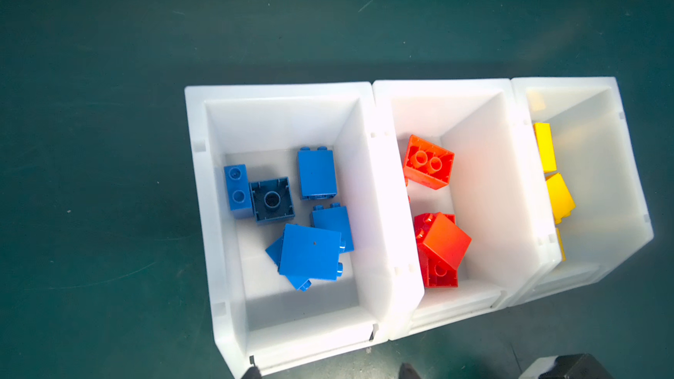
[request] From the camera's view, which side of the yellow brick seen at (548, 154) should I push, left or right, to slide it toward the blue lego seen at (314, 160)? Answer in JSON.
[reply] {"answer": "right"}
[request] If a grasp were aimed at the exact centre of this view, on which side of the yellow brick seen at (548, 154) would the gripper close, left or right? Answer in JSON.
[reply] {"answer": "left"}
[request] Measuring distance in pixels from the image's bottom edge, which of the blue lego seen at (314, 160) or the blue brick seen at (331, 218) is closer? Answer in JSON.
[reply] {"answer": "the blue brick"}
